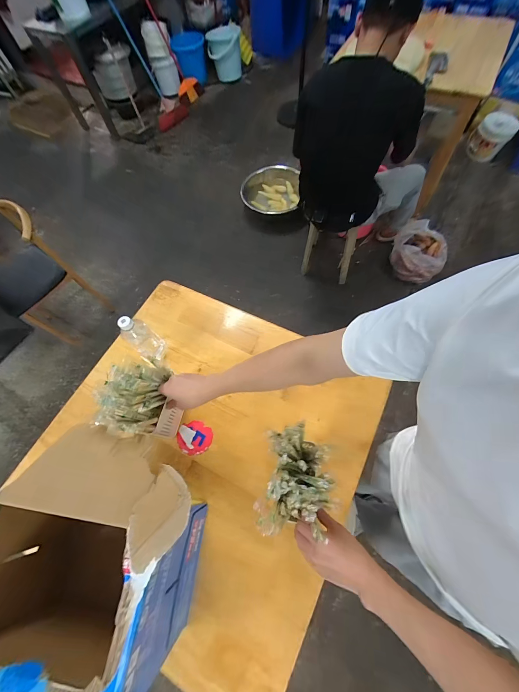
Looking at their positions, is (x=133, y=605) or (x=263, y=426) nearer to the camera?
(x=133, y=605)

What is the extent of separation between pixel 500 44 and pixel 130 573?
2.573m

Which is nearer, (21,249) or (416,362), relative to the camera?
(416,362)

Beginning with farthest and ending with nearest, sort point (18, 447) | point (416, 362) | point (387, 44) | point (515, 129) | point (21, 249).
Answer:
point (515, 129) > point (21, 249) > point (18, 447) > point (387, 44) > point (416, 362)

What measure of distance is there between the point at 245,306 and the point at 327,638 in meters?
1.545

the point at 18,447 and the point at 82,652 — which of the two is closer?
the point at 82,652

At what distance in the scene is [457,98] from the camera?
128.7cm

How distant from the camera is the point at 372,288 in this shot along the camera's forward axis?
5.497ft

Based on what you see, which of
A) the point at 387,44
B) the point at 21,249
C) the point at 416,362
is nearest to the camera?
the point at 416,362

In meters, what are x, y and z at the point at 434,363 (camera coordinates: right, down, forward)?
(0.170, 0.017, 0.269)

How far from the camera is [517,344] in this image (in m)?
0.196

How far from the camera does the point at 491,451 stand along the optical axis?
9.26 inches

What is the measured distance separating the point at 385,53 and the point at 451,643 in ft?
4.744

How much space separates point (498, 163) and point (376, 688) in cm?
291.6

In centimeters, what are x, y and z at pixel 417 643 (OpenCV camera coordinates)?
(20.1, 37.8, 35.3)

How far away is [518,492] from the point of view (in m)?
0.218

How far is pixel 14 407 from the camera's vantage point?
4.899ft

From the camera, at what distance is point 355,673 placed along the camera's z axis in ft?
3.401

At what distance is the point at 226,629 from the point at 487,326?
71.7cm

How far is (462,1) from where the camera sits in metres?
1.649

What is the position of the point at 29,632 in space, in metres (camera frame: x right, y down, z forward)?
(-0.401, 0.500, 0.479)

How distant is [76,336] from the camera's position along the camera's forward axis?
1.639 m

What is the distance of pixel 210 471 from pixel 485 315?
2.073 feet
